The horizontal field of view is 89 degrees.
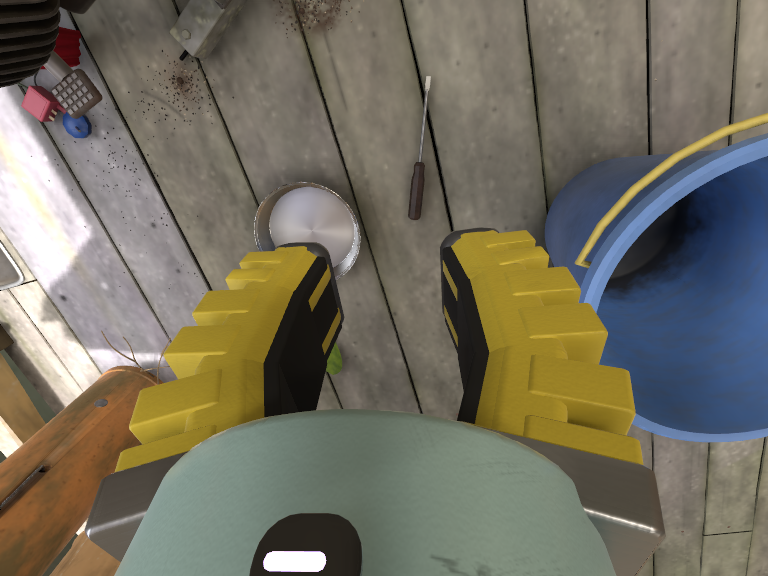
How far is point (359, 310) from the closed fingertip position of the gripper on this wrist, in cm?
51.9

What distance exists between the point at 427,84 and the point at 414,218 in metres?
0.168

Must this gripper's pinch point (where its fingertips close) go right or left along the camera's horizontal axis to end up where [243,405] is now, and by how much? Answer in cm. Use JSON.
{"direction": "left", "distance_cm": 2.7}

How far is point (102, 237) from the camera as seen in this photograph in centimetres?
61.2

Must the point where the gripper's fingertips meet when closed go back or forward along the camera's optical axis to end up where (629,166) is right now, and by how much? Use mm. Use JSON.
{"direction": "forward", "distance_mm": 287}

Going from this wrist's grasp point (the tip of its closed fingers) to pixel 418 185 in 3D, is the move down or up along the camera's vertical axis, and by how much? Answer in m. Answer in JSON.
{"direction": "up", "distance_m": 0.142}

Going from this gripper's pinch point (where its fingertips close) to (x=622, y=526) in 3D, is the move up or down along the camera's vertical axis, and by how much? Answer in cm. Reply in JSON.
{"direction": "down", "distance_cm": 2.6}

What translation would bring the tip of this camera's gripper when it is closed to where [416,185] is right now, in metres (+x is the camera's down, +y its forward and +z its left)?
(-0.142, 0.410, -0.043)

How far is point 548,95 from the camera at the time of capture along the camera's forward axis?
0.487 metres

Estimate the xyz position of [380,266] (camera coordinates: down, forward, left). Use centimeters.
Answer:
(-3.3, 60.0, 0.5)

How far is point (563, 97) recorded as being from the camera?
0.487 m

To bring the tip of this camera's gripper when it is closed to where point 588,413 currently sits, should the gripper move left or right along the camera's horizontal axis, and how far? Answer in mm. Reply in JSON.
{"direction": "right", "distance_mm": 32}

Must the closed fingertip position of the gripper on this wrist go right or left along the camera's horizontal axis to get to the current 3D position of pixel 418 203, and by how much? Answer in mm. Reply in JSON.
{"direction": "right", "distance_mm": 47}

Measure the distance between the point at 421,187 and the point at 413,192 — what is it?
13 mm

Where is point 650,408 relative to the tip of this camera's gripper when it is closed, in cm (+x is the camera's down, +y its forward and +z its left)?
(11.3, 25.7, -25.5)

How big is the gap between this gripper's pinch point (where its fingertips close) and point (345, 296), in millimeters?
511

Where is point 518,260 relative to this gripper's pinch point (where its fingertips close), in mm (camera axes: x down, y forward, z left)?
(-10, -21, -32)

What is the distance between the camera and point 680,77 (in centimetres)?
46.9

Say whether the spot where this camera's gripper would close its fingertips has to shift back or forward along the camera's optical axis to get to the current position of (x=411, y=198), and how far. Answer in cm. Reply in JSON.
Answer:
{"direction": "forward", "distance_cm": 42.0}
